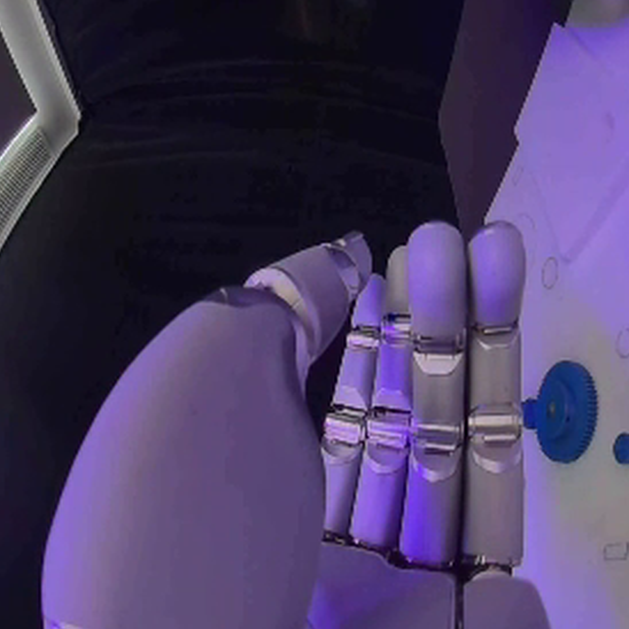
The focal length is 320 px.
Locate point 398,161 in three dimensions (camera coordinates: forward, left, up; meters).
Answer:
(0.975, -0.276, 0.404)

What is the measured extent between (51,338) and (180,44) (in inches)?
40.12

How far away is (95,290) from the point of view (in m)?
0.837

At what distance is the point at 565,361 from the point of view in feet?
0.616

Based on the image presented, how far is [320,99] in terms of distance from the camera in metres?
1.079

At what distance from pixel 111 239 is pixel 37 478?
25.87 inches

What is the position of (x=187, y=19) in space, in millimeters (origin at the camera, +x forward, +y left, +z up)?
(960, 464, 932)

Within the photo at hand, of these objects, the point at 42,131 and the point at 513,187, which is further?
the point at 42,131

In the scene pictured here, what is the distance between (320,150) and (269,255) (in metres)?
0.382

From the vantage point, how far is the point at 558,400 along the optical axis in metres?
0.182

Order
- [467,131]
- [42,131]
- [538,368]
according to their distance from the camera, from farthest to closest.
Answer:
[42,131] > [467,131] > [538,368]

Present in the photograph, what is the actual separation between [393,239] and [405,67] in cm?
53.2

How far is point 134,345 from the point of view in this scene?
0.755 metres

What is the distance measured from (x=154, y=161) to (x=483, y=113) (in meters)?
1.089

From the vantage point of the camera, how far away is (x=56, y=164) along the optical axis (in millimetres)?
1138

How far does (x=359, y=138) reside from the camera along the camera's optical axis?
3.280ft

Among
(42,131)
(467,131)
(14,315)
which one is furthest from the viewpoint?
(42,131)

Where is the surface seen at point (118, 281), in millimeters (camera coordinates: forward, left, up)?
(847, 602, 96)

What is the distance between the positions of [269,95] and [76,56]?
1.037 metres

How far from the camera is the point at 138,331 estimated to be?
775 millimetres

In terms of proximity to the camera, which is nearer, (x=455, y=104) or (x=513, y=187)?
(x=513, y=187)

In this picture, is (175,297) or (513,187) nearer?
(513,187)

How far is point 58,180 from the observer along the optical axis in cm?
108.3
